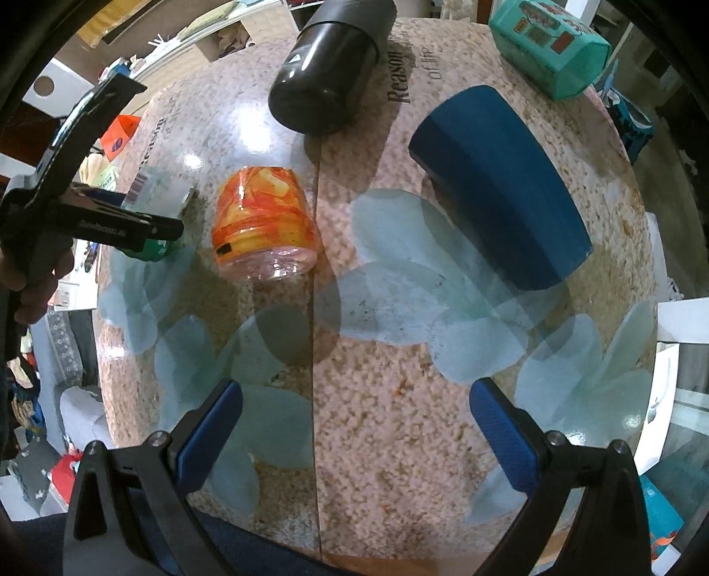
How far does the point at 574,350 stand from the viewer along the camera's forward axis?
6.01 inches

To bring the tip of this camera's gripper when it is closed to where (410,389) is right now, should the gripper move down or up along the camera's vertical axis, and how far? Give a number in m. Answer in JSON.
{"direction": "down", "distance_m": 0.021}

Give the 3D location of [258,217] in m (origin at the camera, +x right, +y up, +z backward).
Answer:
(-0.050, 0.043, -0.127)

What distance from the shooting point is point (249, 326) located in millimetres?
191

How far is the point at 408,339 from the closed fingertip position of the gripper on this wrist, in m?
0.06

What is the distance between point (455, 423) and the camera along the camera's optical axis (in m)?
0.17

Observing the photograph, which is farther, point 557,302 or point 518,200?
point 557,302

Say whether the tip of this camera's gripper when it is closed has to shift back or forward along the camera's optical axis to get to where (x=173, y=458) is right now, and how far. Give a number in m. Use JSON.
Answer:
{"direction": "back", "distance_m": 0.073}

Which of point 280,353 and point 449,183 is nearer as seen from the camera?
point 449,183

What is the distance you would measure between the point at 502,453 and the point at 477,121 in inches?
5.91

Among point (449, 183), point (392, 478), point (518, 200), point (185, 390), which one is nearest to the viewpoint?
point (518, 200)

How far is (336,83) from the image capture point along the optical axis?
0.449 ft

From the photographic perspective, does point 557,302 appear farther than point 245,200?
Yes

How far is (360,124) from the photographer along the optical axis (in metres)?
0.19

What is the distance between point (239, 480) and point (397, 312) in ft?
0.67

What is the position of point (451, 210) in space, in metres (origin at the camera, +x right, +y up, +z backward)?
(0.065, 0.064, -0.173)

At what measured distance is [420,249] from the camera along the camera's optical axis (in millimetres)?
175

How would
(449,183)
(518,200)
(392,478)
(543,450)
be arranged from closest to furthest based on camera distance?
(543,450) < (518,200) < (449,183) < (392,478)

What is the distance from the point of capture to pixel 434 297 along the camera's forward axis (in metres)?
0.17

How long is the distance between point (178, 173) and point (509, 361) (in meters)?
0.34

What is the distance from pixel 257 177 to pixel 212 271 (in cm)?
10.2

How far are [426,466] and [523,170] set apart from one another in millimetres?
197

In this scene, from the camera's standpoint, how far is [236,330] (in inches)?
7.60

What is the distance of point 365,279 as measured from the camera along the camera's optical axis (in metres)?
0.18

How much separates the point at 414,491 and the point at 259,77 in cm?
42.2

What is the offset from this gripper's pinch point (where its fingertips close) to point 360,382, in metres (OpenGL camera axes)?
(0.001, -0.017, -0.047)

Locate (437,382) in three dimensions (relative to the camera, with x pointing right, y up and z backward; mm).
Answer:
(52, -53, -169)
